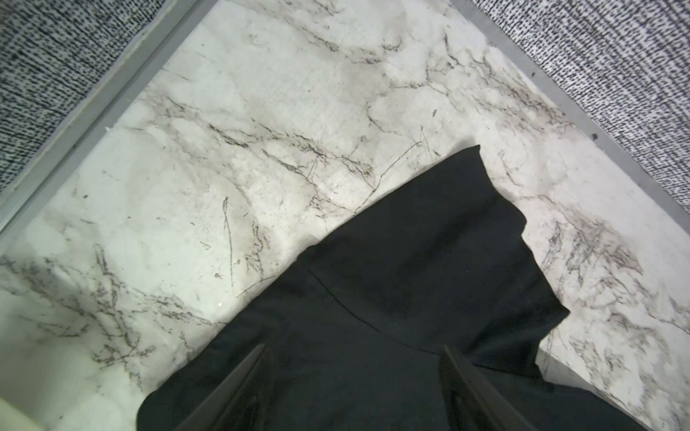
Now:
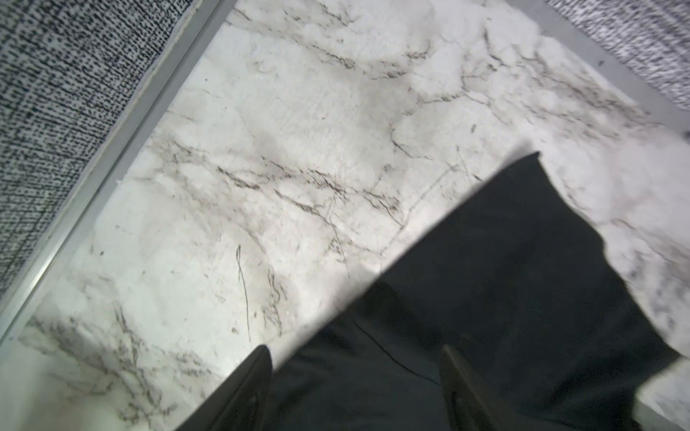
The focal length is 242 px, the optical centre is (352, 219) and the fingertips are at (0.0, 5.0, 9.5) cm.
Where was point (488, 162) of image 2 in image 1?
[446, 141]
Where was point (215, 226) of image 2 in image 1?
[203, 178]
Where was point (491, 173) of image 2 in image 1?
[447, 150]
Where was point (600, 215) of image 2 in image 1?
[530, 191]
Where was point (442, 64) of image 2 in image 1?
[411, 57]
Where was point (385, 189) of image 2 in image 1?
[360, 157]
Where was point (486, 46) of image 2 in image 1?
[446, 47]
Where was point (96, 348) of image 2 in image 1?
[73, 290]
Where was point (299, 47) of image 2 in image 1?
[290, 27]
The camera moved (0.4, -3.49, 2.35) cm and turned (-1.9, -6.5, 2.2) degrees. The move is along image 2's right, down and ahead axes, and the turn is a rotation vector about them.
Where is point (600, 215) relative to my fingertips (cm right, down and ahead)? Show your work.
Same point in image 1: (530, 191)
Lens distortion: small
Corrected for the turn = (530, 191) rotated by (1.9, 6.5, -2.2) degrees = (576, 172)
Disparity in y = 172 - 215 = -43 px
Pixels from centre = 172 - 219 = -47 px
Depth = (focal length * move down - pixels from centre * move ahead) / disparity = (242 * (-3.49) - (-47) * 2.35) / (-43) = (-844.58 - (-110.45)) / (-43) = -734.13 / (-43) = 17.1 cm
Right of the camera = (x - centre x) * depth / focal length = (600 - 352) * 17.1 / 242 = 17.5 cm
Down from the camera = (y - centre y) * depth / focal length = (215 - 219) * 17.1 / 242 = -0.3 cm
Offset = (right, down, depth) - fingertips = (17.5, -0.3, 17.1) - (0.0, 5.0, 9.5) = (17.5, -5.3, 7.6) cm
Would closing now pinch that exact spot? no
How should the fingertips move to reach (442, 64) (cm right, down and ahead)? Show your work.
Same point in image 1: (411, 57)
Lens distortion: small, but non-square pixels can throw off triangulation
Depth: about 17.1 cm
Right of the camera: about 6.4 cm
Down from the camera: about -10.3 cm
Offset = (right, down, depth) - fingertips = (6.4, -10.3, 17.1) - (0.0, 5.0, 9.5) = (6.4, -15.3, 7.6) cm
Would closing now pinch that exact spot? no
